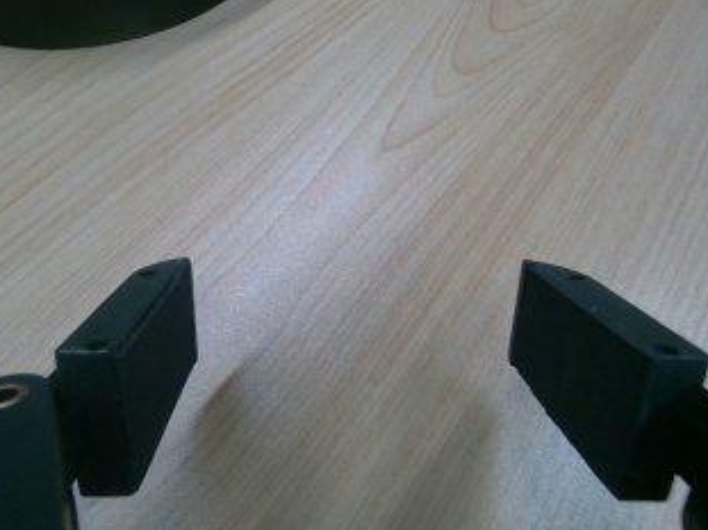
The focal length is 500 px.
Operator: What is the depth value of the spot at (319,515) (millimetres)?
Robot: ~100 millimetres
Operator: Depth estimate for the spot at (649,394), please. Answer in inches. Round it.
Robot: ~3 inches
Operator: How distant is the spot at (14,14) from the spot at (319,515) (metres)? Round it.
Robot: ~0.18 metres
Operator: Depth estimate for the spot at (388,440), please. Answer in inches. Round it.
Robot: ~4 inches
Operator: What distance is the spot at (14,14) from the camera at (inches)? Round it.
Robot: ~6 inches
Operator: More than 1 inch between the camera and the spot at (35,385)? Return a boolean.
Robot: true
